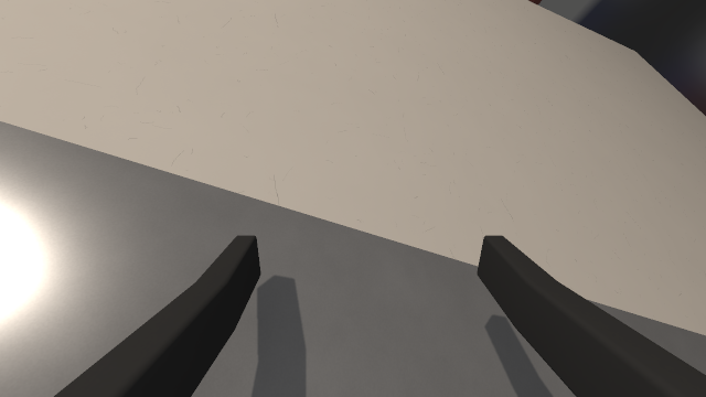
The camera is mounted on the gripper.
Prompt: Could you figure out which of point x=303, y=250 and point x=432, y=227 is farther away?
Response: Point x=432, y=227.

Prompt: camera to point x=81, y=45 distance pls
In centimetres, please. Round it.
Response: 16 centimetres.

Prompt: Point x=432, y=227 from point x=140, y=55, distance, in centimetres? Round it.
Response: 21 centimetres.

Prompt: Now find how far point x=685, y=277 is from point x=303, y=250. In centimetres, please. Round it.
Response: 35 centimetres.

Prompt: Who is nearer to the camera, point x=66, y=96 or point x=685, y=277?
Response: Point x=66, y=96.

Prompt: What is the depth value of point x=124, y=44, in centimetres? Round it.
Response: 17 centimetres.

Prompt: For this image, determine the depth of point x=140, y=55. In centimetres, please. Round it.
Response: 17 centimetres.

